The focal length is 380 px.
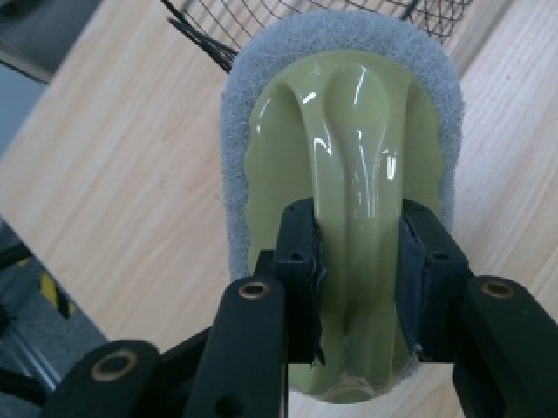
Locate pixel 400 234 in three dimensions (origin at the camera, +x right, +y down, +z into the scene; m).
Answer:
(0.030, 0.006, 0.090)

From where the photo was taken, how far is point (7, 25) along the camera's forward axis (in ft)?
5.323

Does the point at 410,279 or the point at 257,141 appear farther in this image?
the point at 257,141

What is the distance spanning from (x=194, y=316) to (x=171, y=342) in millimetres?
29

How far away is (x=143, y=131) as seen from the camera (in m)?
0.365

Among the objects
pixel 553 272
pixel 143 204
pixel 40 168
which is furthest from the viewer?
pixel 40 168

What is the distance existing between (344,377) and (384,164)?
0.186 ft

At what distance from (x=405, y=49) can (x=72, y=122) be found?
1.307 ft

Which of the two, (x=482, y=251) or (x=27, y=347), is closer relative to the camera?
(x=482, y=251)

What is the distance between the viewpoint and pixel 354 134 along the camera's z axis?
91mm

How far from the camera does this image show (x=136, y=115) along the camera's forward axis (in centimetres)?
37.3

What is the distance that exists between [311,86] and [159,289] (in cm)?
27.1

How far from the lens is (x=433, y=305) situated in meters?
0.075

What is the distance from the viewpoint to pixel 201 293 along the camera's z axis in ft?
0.997

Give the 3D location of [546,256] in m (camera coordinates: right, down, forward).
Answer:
(0.157, 0.028, 0.207)

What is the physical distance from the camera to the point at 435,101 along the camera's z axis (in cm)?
10.1

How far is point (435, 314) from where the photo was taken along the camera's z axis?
0.247ft

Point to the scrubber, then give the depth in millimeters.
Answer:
(342, 112), 92 millimeters
